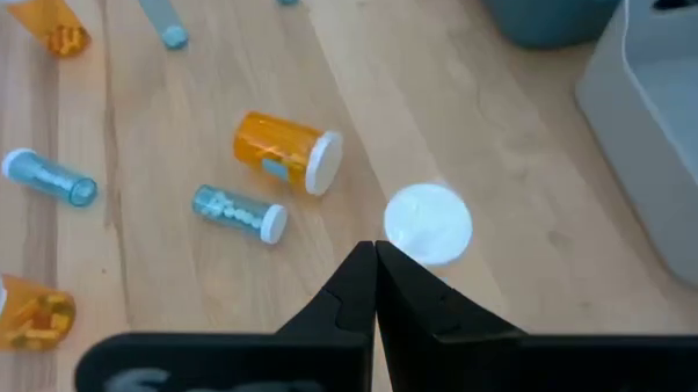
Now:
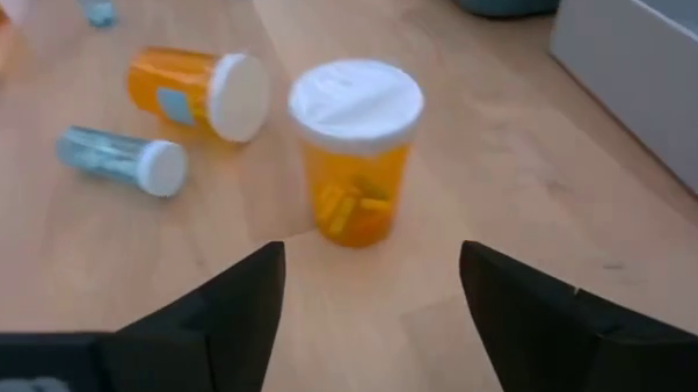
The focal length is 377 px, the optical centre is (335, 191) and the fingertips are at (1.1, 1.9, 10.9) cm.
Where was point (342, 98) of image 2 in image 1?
[418, 224]
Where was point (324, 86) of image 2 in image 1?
[405, 211]
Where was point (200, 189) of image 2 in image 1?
[297, 233]
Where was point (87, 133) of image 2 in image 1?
[212, 192]
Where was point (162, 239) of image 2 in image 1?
[279, 275]
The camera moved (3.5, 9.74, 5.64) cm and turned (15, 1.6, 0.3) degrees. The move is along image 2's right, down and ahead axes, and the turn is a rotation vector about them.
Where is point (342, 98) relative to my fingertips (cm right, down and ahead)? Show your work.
Match in image 1: (418, 224)
Lens distortion: small
With the camera's turn undone = (418, 224) rotated by (-15, -1.6, -0.3) degrees = (412, 327)
Parallax in y = 327 - 98 = 229 px
Pixels from centre = 327 - 191 = 136 px
Depth = (focal length * move down - pixels from centre * move ahead) / parallax = (377 * 9.74 - 136 * 5.64) / 229 = (3671.98 - 767.04) / 229 = 2904.94 / 229 = 12.7 cm
Right of the camera = (x - centre x) * depth / focal length = (342 - 335) * 12.7 / 377 = 0.2 cm
Down from the camera = (y - centre y) * depth / focal length = (98 - 191) * 12.7 / 377 = -3.1 cm
From the fingertips = (right, down, depth) - fingertips = (0.2, -3.1, 12.7) - (1.1, 1.9, 10.9) = (-0.9, -5.0, 1.8) cm
Would the fingertips close on that exact spot? no
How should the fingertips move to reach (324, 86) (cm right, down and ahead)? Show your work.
Match in image 1: (405, 211)
Lens distortion: small
With the camera's turn undone = (405, 211) rotated by (-15, -1.6, -0.3) degrees = (398, 313)
Parallax in y = 313 - 86 = 227 px
Pixels from centre = 313 - 191 = 122 px
Depth = (focal length * move down - pixels from centre * move ahead) / parallax = (377 * 9.74 - 122 * 5.64) / 227 = (3671.98 - 688.08) / 227 = 2983.9 / 227 = 13.1 cm
Right of the camera = (x - centre x) * depth / focal length = (324 - 335) * 13.1 / 377 = -0.4 cm
Down from the camera = (y - centre y) * depth / focal length = (86 - 191) * 13.1 / 377 = -3.6 cm
From the fingertips = (right, down, depth) - fingertips = (-0.4, -3.6, 13.1) - (1.1, 1.9, 10.9) = (-1.5, -5.5, 2.2) cm
Would the fingertips close on that exact spot? no
